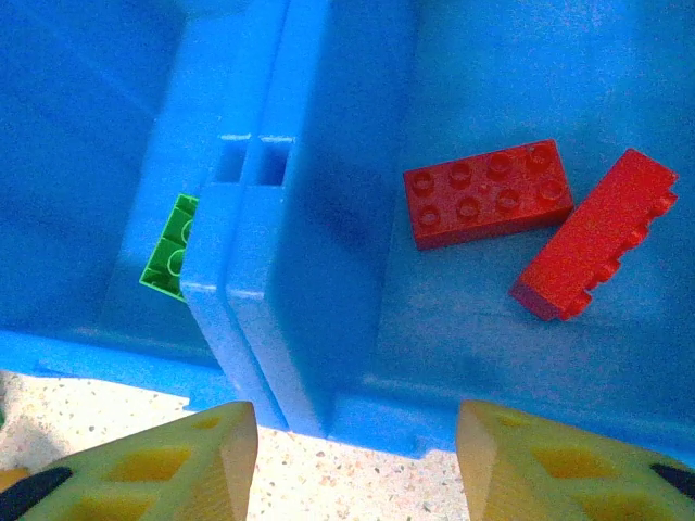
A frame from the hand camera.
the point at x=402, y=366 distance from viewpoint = 185 millimeters.
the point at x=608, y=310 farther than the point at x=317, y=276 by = 53 millimeters.
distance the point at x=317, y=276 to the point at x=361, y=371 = 69 millimeters.
